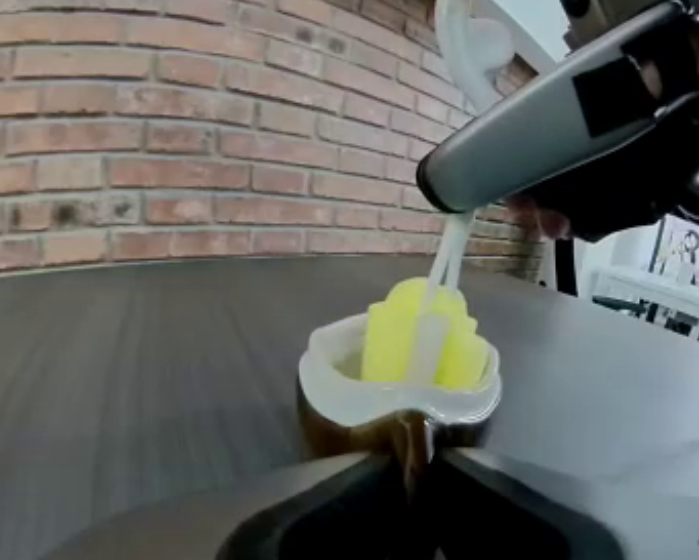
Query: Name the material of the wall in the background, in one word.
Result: Brick
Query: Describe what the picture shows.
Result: A bright yellow object sits at a white-tipped gripper above a dark grey surface, with a silver and black device reaching in from the upper right and a wall behind.
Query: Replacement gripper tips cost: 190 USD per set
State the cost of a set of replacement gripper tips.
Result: A set of replacement gripper tips costs 190 USD.
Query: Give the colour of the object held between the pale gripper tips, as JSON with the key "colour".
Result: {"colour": "yellow"}
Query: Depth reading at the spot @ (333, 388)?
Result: about 121 mm
